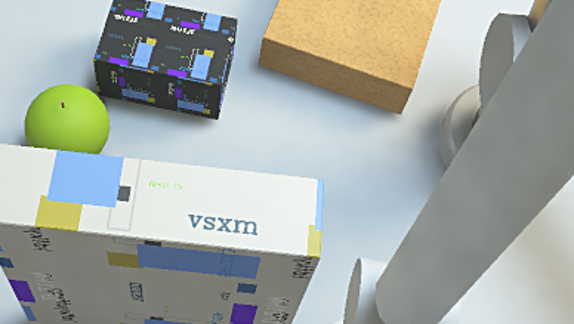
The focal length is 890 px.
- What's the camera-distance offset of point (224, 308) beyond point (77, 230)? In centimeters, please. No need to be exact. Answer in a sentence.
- From the camera, point (224, 308) is more distant than point (77, 230) by 11 cm.
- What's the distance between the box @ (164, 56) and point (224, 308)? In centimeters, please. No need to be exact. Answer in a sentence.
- The distance separating the box @ (164, 56) and point (224, 308) is roughly 30 cm.
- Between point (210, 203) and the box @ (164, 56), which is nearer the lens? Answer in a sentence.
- In the comparison between the box @ (164, 56) and point (210, 203), the closer to the camera is point (210, 203).
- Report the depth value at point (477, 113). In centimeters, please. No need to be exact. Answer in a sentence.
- From the look of it, point (477, 113) is 88 cm from the camera.
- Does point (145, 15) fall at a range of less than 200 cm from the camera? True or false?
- true
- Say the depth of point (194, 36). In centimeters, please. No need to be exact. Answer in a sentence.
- The camera depth at point (194, 36) is 85 cm.
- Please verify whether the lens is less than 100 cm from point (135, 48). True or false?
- true
